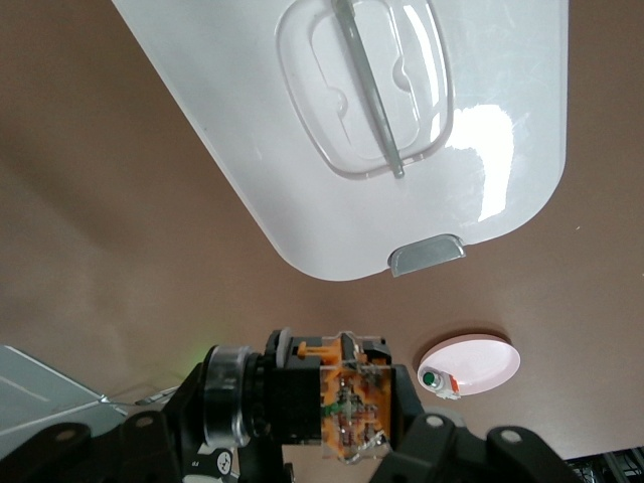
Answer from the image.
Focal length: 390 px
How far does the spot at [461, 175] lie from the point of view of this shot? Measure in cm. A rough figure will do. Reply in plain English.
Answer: Estimated at 29 cm.
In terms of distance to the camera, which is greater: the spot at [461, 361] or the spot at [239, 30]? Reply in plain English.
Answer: The spot at [461, 361] lies farther out.
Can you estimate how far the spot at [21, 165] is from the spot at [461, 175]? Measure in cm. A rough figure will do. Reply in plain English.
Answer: Roughly 47 cm.
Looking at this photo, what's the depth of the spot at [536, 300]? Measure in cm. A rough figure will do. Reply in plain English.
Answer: That's 61 cm.
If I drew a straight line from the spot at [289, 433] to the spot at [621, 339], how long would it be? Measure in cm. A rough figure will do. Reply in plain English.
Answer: About 78 cm apart.
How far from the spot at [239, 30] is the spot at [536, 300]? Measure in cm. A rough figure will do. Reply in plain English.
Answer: 58 cm or so.
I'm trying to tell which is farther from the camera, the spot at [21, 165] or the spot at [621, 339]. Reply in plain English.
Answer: The spot at [621, 339] is the more distant one.
